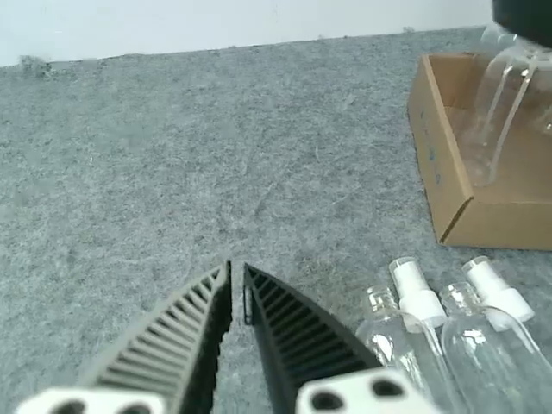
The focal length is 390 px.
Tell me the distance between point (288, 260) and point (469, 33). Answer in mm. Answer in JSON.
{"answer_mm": 396}

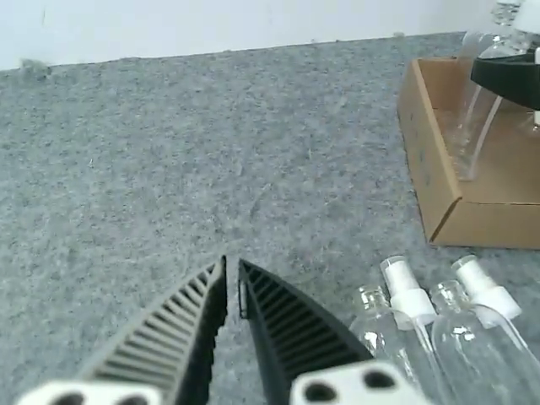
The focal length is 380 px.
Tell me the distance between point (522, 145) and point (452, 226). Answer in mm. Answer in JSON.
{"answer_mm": 157}

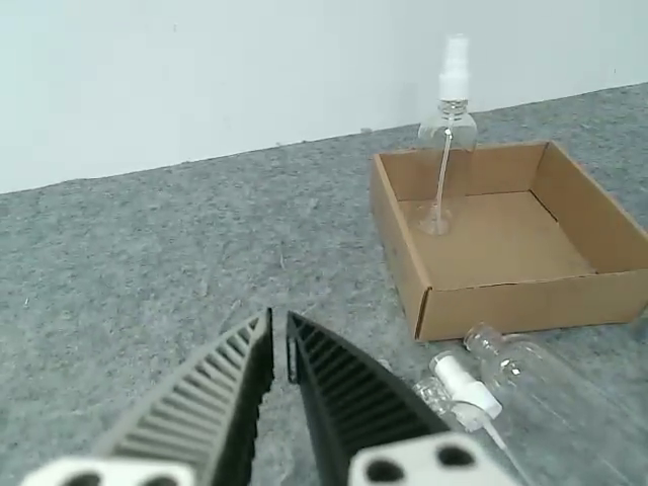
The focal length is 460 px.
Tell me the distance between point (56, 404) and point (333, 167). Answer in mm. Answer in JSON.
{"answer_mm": 329}

